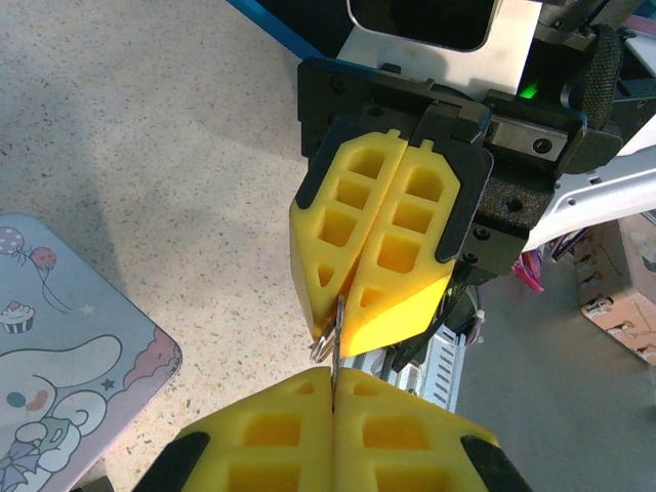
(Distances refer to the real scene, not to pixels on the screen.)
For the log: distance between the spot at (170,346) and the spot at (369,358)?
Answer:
198mm
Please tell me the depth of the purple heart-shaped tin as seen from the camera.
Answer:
not in frame
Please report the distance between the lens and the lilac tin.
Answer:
197mm
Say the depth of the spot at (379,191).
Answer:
118mm
